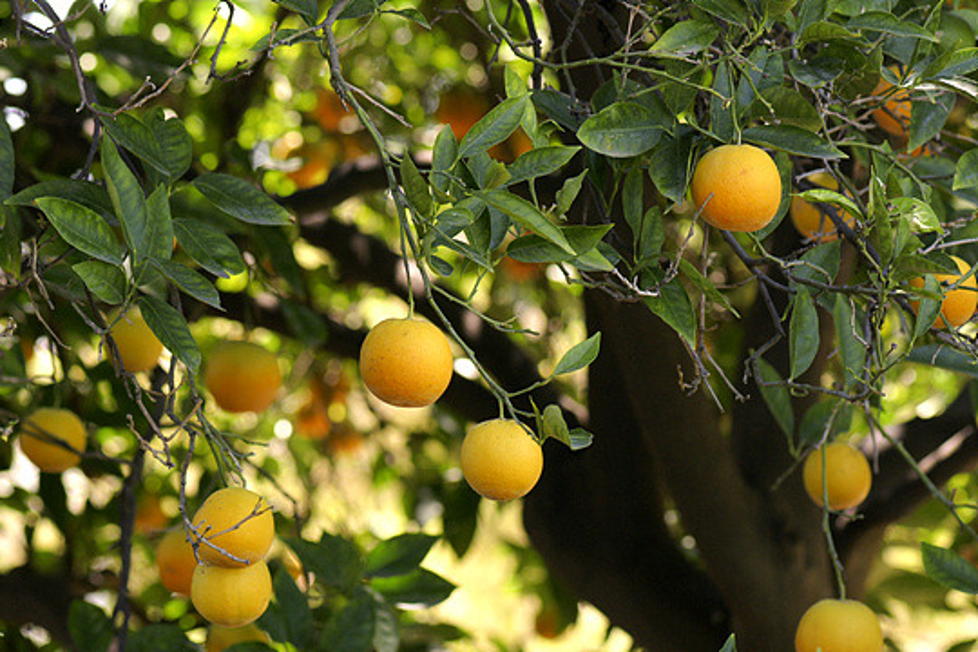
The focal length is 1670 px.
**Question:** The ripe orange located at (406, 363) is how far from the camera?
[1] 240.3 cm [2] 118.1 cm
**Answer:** 2

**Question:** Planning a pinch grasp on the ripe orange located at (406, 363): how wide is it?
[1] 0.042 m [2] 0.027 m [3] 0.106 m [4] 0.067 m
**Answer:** 4

